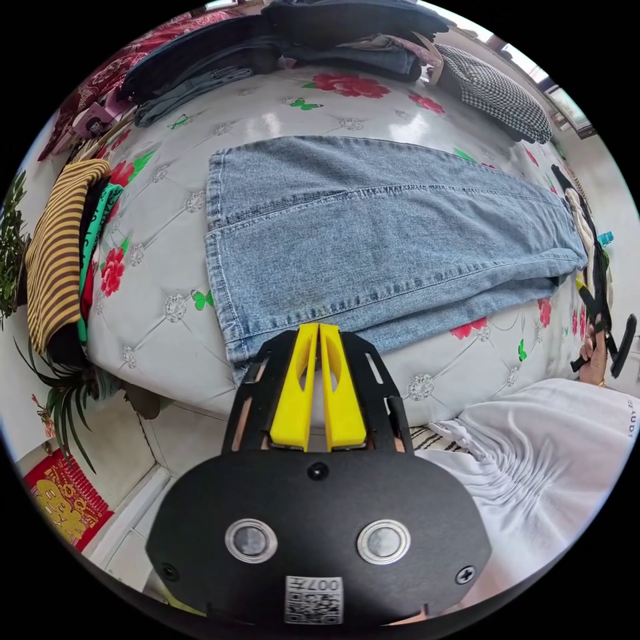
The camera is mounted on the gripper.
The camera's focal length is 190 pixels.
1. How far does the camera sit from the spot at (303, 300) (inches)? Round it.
7 in
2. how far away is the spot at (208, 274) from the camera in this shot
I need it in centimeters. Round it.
16 cm
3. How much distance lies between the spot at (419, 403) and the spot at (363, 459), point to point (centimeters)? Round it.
17 cm
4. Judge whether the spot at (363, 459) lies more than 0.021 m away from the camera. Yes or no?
Yes
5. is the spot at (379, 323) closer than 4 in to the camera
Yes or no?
No
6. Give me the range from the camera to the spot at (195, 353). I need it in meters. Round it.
0.17 m
